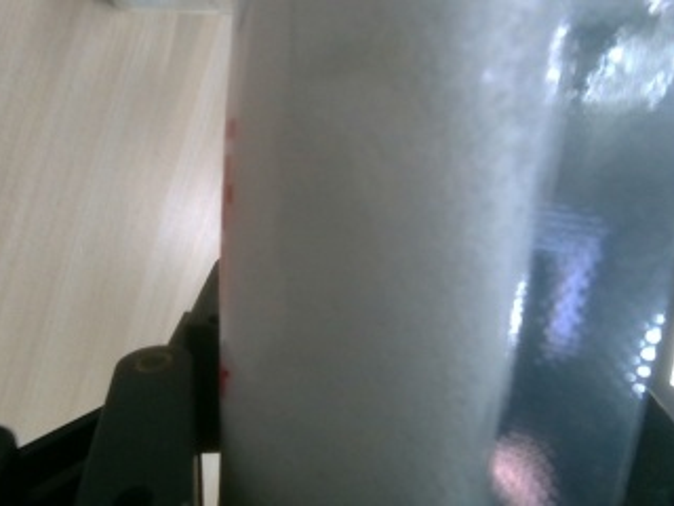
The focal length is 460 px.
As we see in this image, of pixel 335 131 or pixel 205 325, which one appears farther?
pixel 205 325

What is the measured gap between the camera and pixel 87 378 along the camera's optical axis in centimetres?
21.6

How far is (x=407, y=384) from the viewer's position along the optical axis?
5.6 cm

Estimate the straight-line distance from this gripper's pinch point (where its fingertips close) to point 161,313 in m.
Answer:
0.184

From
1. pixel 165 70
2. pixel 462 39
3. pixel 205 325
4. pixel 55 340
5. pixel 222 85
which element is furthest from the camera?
pixel 222 85

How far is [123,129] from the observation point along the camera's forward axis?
0.203m

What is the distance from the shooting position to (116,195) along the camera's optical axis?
0.683 ft

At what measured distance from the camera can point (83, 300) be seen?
20.3cm

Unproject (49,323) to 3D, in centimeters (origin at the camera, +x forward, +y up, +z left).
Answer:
(18.8, -3.1, 12.4)

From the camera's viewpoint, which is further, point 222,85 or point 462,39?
point 222,85

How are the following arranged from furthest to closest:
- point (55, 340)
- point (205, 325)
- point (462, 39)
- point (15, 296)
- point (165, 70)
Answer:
point (165, 70) → point (55, 340) → point (15, 296) → point (205, 325) → point (462, 39)

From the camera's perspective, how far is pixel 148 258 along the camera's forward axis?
240 millimetres

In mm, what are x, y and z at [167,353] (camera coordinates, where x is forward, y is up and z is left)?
(77, -17, 29)

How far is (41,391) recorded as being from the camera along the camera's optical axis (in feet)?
0.627

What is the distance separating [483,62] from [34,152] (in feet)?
0.570

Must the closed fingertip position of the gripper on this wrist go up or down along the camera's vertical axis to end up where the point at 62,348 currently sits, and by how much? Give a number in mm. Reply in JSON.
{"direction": "down", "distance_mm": 37}

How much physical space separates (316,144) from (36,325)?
18.3 cm

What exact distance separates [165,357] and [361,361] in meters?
0.038

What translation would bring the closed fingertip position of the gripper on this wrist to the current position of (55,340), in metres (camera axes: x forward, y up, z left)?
(0.080, -0.032, 0.124)

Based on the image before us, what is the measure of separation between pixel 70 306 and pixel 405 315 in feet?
0.630

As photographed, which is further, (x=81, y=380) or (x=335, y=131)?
(x=81, y=380)

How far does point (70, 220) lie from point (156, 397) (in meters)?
0.153

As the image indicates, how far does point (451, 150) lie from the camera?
52 millimetres

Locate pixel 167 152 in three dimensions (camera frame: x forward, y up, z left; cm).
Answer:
(23.6, 5.3, 9.0)

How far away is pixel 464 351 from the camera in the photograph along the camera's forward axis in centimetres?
5.6

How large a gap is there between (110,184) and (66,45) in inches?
2.38

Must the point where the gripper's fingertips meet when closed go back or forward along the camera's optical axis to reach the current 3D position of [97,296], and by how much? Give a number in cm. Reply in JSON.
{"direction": "forward", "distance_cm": 9.8}
